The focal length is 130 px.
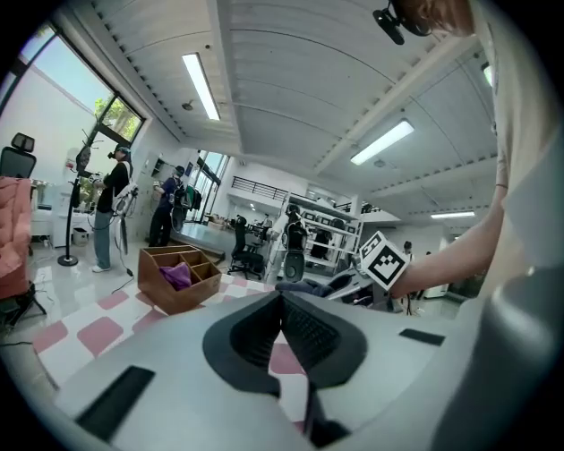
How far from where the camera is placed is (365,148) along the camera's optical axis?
1672 millimetres

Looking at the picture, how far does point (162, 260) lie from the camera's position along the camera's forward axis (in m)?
0.276

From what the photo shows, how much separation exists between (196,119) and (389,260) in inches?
147.95

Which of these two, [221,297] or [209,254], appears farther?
[209,254]

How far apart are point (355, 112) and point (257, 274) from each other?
3302 millimetres

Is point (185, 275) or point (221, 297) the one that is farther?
point (221, 297)

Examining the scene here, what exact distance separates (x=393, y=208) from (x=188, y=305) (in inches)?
211.22

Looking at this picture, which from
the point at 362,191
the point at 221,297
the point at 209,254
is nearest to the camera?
the point at 221,297

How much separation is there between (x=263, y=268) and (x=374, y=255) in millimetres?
2919

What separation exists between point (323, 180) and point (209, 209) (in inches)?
171.06

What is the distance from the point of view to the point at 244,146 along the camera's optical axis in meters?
2.929

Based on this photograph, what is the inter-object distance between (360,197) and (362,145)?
6.078 ft

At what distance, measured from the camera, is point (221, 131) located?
2.648 meters

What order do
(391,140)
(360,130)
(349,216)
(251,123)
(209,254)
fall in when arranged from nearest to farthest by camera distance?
(391,140), (360,130), (251,123), (209,254), (349,216)

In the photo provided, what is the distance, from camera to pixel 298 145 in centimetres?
263.9

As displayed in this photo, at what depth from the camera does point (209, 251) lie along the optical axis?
2736 millimetres

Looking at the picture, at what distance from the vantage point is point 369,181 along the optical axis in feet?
10.210

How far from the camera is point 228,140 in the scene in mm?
3002

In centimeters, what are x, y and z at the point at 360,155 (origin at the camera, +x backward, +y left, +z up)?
(-187.4, -126.6, 113.7)

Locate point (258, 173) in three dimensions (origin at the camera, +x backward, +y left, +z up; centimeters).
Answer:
(-469.4, 85.8, 190.7)

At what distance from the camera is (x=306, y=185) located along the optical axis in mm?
4830

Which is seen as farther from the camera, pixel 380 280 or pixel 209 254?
pixel 209 254

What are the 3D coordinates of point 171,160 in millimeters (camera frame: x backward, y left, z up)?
(-2800, 2938, 1738)
